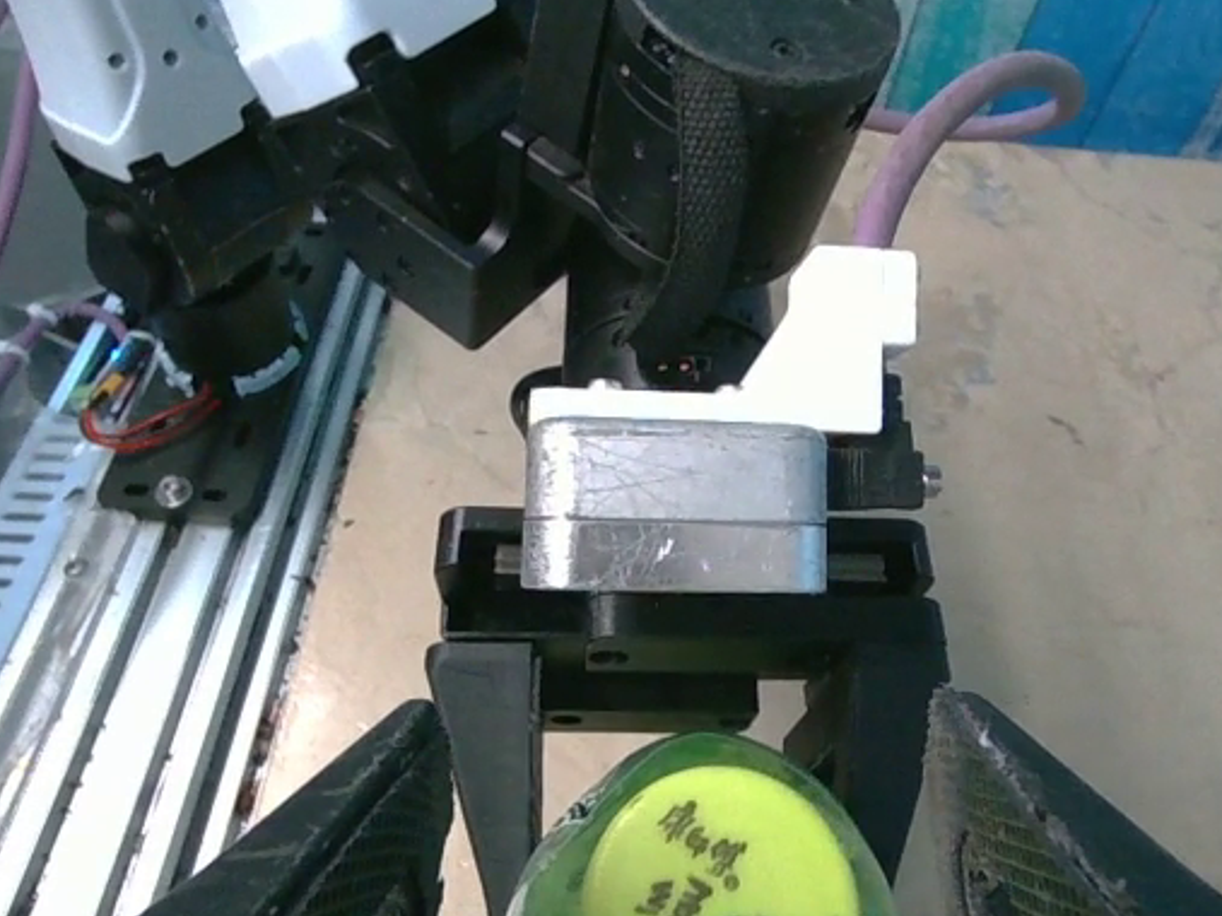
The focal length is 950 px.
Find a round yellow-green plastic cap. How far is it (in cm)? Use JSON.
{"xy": [719, 888], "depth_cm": 9.8}
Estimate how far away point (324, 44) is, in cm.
22.3
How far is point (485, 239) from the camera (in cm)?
24.3
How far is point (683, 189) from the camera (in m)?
0.187
